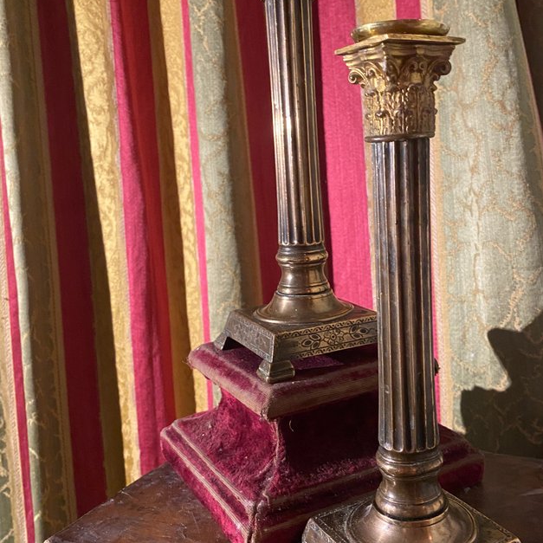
How far does the burgundy velvet stand lie from the point of view of this shot?
Answer:
60.4 centimetres
